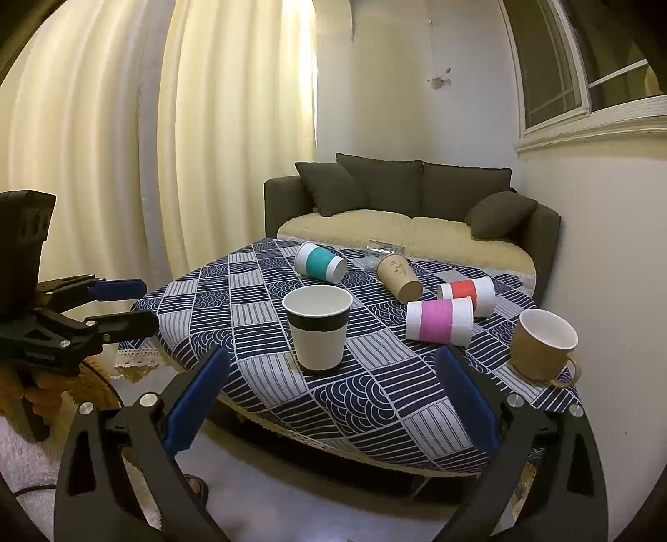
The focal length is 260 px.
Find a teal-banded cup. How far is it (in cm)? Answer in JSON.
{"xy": [319, 262], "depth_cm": 51.1}
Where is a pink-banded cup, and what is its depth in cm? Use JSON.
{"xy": [439, 322], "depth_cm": 31.2}
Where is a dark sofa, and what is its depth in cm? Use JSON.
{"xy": [417, 196], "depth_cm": 138.0}
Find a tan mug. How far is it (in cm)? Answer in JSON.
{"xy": [541, 346], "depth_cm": 22.0}
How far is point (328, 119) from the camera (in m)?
1.569
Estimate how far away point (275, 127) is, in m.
1.375
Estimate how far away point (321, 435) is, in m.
0.285
